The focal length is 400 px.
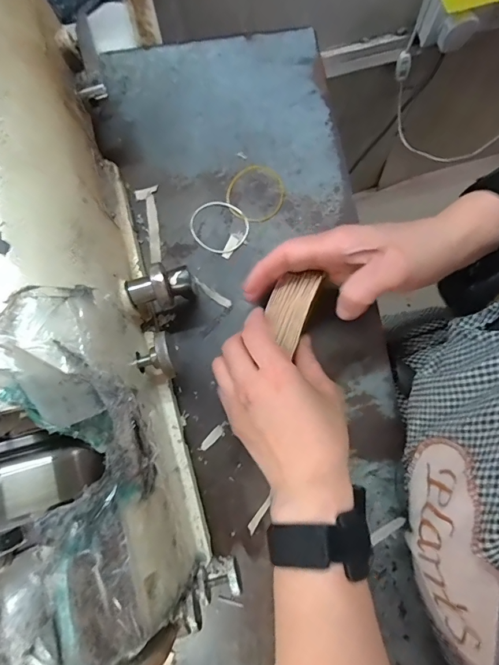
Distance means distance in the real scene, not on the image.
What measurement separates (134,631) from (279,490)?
10.4 cm

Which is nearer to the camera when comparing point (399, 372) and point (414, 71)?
point (399, 372)

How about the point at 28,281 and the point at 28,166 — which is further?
the point at 28,166

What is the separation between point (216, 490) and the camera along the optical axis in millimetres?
325

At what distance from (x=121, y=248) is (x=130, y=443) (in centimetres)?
17.1

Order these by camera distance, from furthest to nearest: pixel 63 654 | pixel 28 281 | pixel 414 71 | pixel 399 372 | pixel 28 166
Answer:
pixel 414 71
pixel 399 372
pixel 28 166
pixel 28 281
pixel 63 654

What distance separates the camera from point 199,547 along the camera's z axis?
0.299m

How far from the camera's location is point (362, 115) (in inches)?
33.26

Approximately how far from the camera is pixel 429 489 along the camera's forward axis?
25.1 cm

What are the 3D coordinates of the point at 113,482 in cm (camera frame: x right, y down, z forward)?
(-7.2, 8.0, 21.2)

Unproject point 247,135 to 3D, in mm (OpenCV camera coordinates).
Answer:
(-2, -188, 380)

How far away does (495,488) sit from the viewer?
0.632 ft

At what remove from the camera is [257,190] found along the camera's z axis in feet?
1.225

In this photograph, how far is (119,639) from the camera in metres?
0.195

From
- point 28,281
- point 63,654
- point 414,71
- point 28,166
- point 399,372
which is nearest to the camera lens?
point 63,654

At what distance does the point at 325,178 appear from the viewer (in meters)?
0.375

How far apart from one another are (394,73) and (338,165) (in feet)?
1.714

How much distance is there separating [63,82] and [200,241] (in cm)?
15.7

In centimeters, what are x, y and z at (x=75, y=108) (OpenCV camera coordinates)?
(-13.6, -17.6, 31.3)

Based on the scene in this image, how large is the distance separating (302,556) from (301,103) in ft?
1.244

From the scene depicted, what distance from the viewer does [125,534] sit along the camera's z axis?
20.9 cm

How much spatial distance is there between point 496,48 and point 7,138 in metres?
0.941
